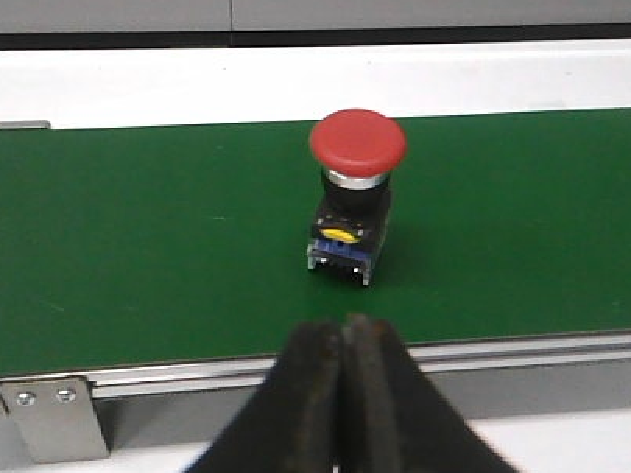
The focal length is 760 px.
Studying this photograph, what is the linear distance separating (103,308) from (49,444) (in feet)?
0.219

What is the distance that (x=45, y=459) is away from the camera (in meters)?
0.360

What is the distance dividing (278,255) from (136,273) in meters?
0.065

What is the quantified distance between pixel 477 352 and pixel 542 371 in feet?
0.283

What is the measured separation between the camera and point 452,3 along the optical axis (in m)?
0.572

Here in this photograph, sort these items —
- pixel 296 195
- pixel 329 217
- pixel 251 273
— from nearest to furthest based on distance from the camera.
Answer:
1. pixel 329 217
2. pixel 251 273
3. pixel 296 195

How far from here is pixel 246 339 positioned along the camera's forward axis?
0.328m

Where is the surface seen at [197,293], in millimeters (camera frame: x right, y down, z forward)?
(-53, 25, 344)

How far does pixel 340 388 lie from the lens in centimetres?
10.8

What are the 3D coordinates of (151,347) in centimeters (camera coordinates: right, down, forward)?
(-6.8, 4.6, 32.5)

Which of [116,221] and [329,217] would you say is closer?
[329,217]

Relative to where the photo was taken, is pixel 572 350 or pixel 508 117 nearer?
pixel 572 350

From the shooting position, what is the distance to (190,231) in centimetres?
36.8

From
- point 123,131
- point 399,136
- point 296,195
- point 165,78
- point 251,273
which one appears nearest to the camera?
point 399,136

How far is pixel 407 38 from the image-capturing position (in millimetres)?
592

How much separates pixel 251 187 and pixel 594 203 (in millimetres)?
175

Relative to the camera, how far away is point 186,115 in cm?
52.5

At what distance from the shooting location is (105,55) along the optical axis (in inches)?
22.26

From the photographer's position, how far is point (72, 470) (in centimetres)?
36.1

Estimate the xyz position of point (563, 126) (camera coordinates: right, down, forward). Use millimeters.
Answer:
(140, -62, 425)

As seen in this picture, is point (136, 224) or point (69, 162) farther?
point (69, 162)

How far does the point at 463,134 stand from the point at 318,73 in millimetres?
176
